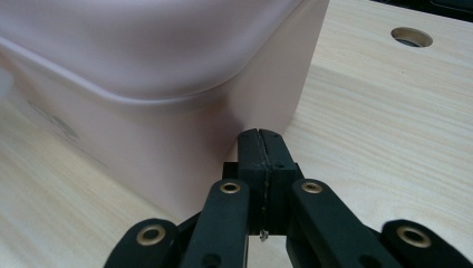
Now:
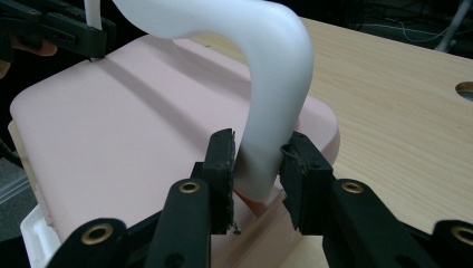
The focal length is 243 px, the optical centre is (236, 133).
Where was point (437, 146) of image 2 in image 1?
[386, 93]
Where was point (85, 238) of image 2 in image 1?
on the gripper
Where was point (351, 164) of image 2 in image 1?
[297, 123]
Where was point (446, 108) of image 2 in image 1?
[387, 54]
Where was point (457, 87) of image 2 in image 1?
[393, 34]
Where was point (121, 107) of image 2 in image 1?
out of view
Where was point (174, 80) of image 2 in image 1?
out of view
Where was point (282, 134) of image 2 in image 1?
moved
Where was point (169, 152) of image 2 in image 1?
out of view
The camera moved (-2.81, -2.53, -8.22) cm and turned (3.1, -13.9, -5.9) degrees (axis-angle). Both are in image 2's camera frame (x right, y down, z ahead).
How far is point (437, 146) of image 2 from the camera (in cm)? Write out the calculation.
Same point in image 1: (386, 93)
Lens distortion: small
With the camera's turn undone = (386, 93) rotated by (-3.1, 13.9, 5.9) degrees = (486, 122)
Shift in x = 486 − 437 = 49 px
Pixels from centre = 486 − 236 = 250 px
Depth = (focal length × move right − pixels from centre × move ahead) / shift = (243 × (-2.81) − 250 × (-8.22)) / 49 = (-682.83 − (-2055)) / 49 = 1372.17 / 49 = 28.0 cm
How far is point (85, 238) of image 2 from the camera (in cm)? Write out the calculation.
Same point in image 1: it moves with the camera, so can't triangulate
Depth by eye ≈ 5.3 cm
